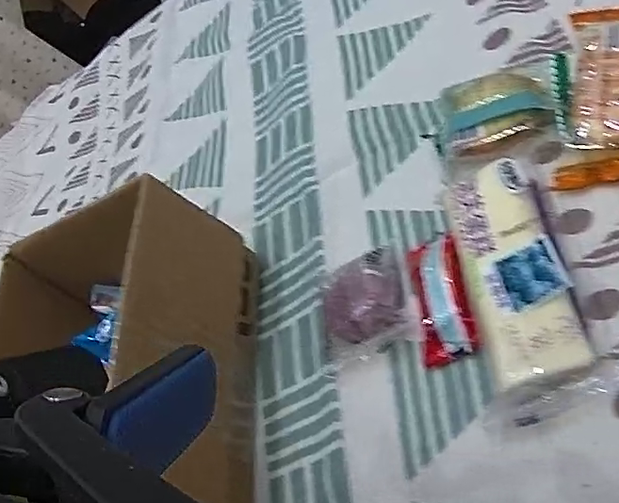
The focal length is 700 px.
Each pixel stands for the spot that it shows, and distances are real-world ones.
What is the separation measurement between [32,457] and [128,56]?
2.272 feet

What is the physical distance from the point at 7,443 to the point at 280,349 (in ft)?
1.008

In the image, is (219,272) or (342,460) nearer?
(342,460)

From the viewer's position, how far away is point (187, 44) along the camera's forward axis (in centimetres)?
65.6

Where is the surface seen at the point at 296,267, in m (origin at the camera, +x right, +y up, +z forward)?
(-0.008, -0.009, 0.410)

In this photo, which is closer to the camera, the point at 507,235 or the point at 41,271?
the point at 507,235

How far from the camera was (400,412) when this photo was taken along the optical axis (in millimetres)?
320

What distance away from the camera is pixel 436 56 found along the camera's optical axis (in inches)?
16.46

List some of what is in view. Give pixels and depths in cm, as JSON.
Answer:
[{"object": "orange cracker pack", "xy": [612, 95], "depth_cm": 30.0}, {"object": "green-banded sandwich pack", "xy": [495, 114], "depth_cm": 34.3}, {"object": "purple snack", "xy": [367, 302], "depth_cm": 33.0}, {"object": "red packet", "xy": [443, 298], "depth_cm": 31.8}, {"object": "long pale bar", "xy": [518, 293], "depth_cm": 28.1}]

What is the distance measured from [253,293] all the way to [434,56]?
0.182 m

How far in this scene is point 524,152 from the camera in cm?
34.4

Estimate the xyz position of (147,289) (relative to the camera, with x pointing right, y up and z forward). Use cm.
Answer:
(-7.9, -1.9, 33.7)

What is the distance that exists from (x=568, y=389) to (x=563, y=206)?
95 mm

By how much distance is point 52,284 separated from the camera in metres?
0.469

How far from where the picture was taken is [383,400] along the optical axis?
328mm

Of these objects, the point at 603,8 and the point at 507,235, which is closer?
the point at 507,235

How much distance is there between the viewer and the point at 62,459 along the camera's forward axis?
7.8 cm

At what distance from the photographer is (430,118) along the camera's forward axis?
1.309 feet
